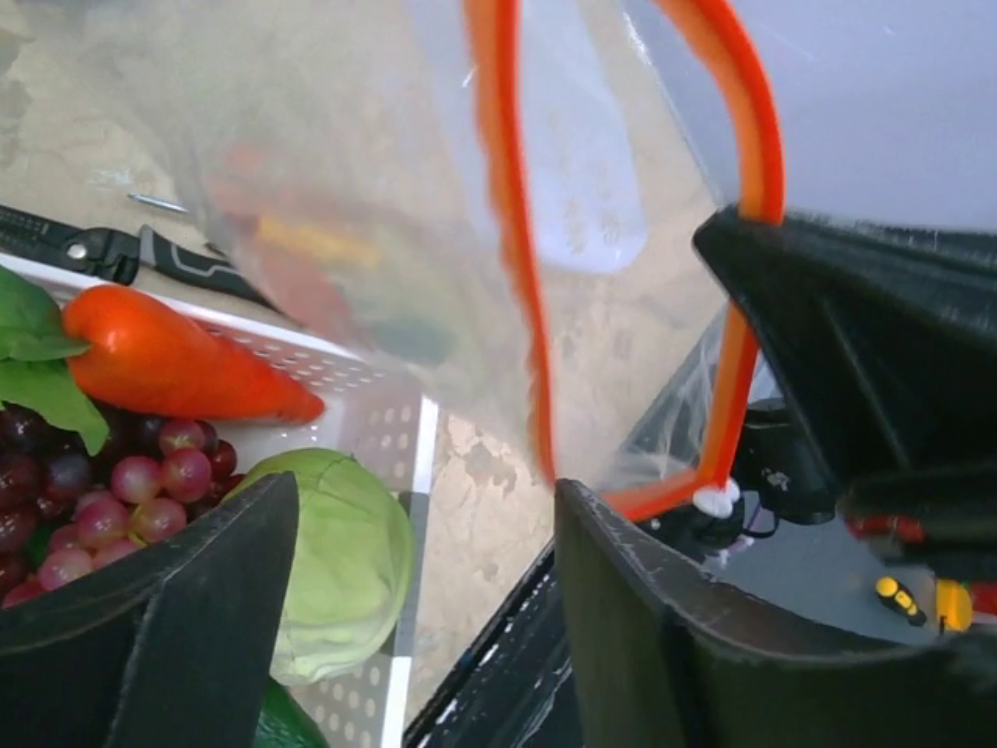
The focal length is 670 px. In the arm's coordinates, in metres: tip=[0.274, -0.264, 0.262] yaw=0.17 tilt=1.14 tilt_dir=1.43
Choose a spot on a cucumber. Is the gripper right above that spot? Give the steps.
Cucumber: pixel (290, 717)
Spot straight below the gripper: (178, 504)
Gap right in the picture ≈ 0.036 m
Gap up in the picture ≈ -0.090 m
Picture right, in the arm's axes = (cos(yaw), sin(yaw)) = (cos(0.17), sin(0.17)) = (0.986, 0.169)
Picture up, in the arm's axes = (-sin(yaw), cos(yaw)) = (-0.169, 0.986)
Move = gap right × picture right + gap up × picture up = 0.036 × (0.986, 0.169) + (-0.090) × (-0.169, 0.986) = (0.051, -0.083) m
New position = tip + move = (0.274, -0.264) + (0.051, -0.083) = (0.325, -0.347) m
Distance to move = √(0.051² + (-0.083)²) = 0.097 m
Lined up (within 0.02 m)? 0.097 ≥ 0.02, so no
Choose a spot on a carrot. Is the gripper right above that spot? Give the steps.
Carrot: pixel (158, 366)
Spot straight below the gripper: (178, 504)
Gap right in the picture ≈ -0.035 m
Gap up in the picture ≈ 0.048 m
Picture right, in the arm's axes = (cos(yaw), sin(yaw)) = (cos(0.17), sin(0.17)) = (0.986, 0.169)
Picture up, in the arm's axes = (-sin(yaw), cos(yaw)) = (-0.169, 0.986)
Move = gap right × picture right + gap up × picture up = -0.035 × (0.986, 0.169) + 0.048 × (-0.169, 0.986) = (-0.043, 0.041) m
New position = tip + move = (0.274, -0.264) + (-0.043, 0.041) = (0.231, -0.223) m
Distance to move = √((-0.043)² + 0.041²) = 0.059 m
Lined up (within 0.02 m)? 0.059 ≥ 0.02, so no
